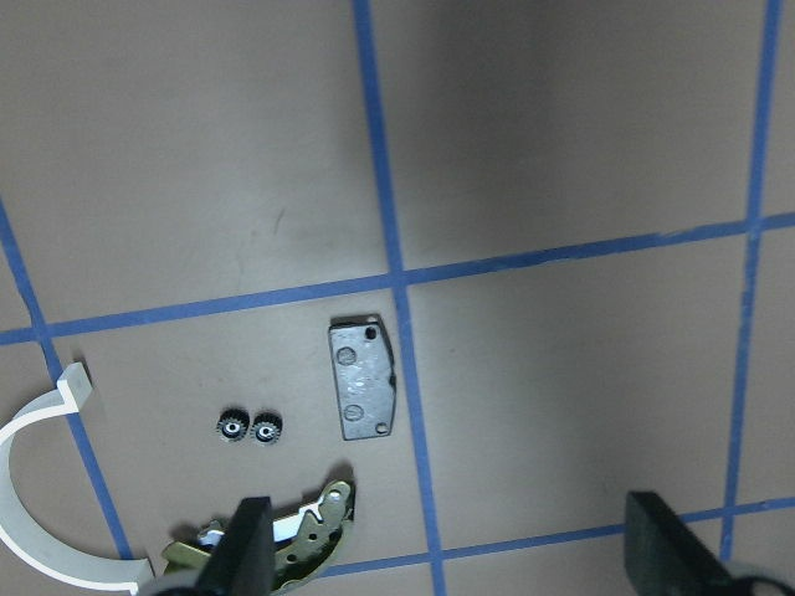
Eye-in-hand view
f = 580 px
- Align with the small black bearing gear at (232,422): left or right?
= left
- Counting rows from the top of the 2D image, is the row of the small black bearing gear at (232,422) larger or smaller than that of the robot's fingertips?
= smaller
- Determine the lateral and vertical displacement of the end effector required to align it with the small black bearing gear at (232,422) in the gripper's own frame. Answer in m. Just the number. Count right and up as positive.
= (-0.134, -0.057)
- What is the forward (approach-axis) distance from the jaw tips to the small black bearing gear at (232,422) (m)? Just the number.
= 0.243
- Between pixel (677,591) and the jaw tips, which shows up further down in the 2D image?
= pixel (677,591)
